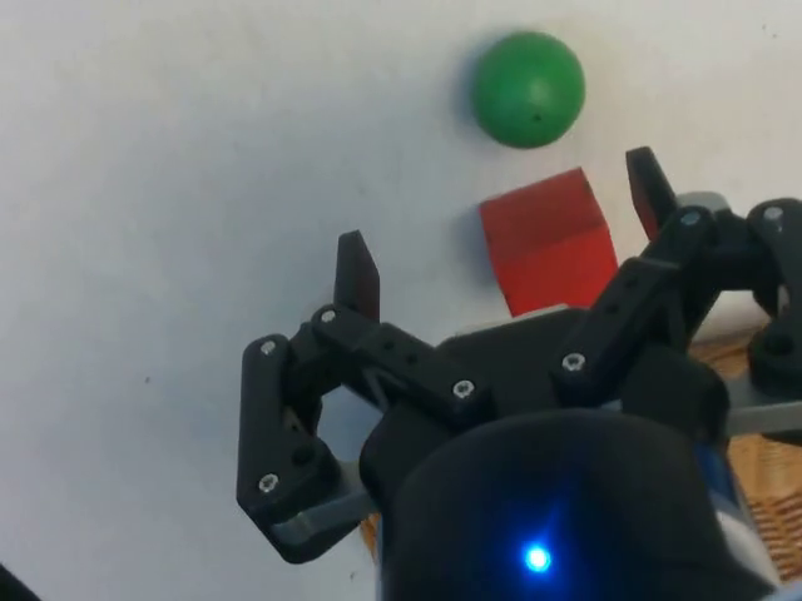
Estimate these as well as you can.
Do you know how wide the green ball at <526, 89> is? 4 centimeters.
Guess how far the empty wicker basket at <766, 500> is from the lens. 48 centimeters.
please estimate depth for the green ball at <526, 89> 28 centimeters.
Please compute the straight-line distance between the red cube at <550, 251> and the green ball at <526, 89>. 7 centimeters.
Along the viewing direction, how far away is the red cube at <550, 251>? 32 centimeters.
